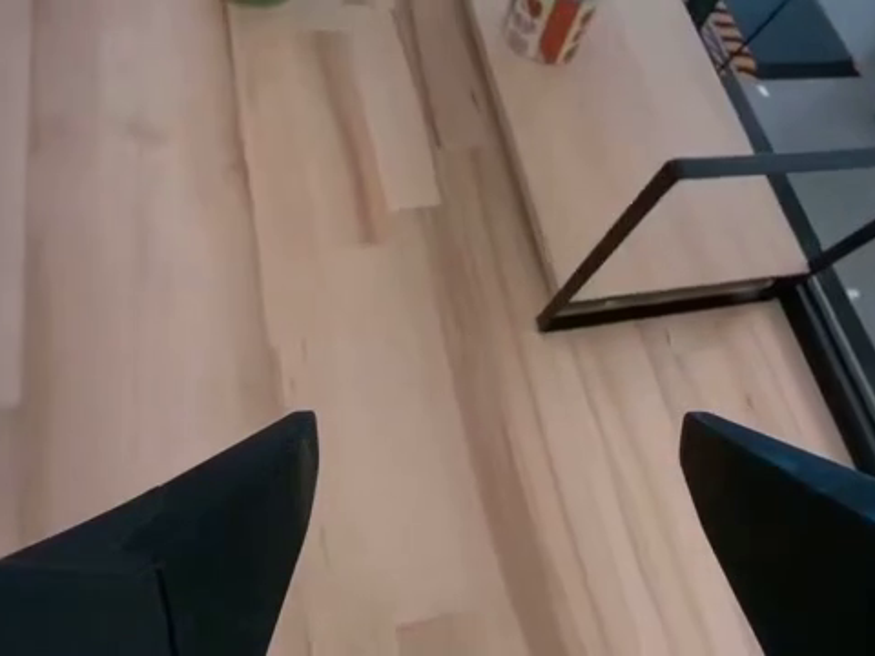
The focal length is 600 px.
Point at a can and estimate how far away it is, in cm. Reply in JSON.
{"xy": [556, 30], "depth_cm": 42.8}
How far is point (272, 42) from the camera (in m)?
0.470
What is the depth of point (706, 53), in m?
0.501
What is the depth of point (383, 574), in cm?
33.7
